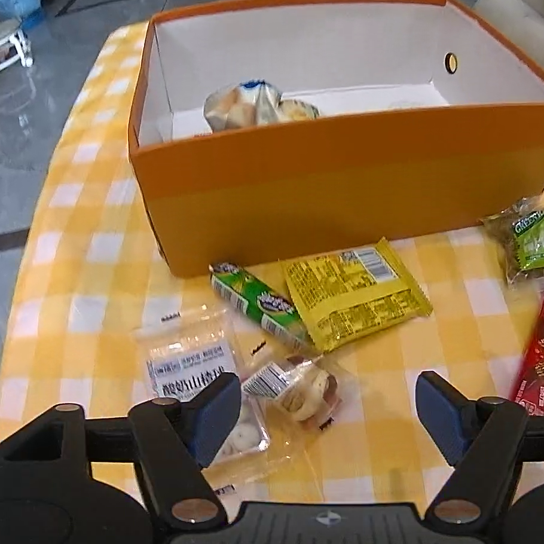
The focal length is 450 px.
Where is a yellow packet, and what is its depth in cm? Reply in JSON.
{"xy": [347, 295], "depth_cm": 27.4}
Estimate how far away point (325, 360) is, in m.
0.270
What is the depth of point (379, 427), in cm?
24.6
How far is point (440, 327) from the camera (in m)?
0.287
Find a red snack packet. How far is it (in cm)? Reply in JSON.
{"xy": [540, 370], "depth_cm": 25.2}
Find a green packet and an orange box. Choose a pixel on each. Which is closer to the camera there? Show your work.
Green packet: at (231, 281), depth ~ 27.8 cm
Orange box: at (420, 141), depth ~ 25.2 cm
Comparison: 25.2 < 27.8
Answer: orange box
